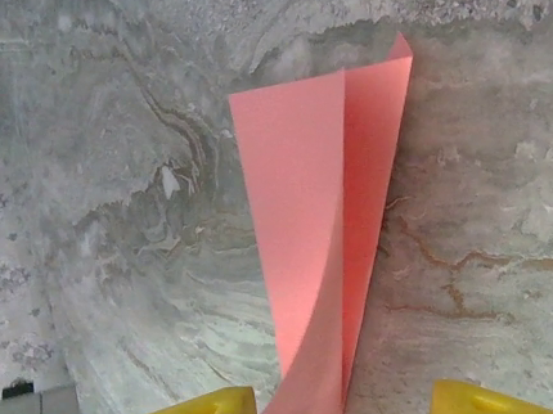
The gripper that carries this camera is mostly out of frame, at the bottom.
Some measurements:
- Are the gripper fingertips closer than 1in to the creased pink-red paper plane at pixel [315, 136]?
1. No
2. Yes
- 1. No
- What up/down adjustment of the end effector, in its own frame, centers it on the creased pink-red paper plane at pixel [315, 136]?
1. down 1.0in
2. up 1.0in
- 2. up 1.0in
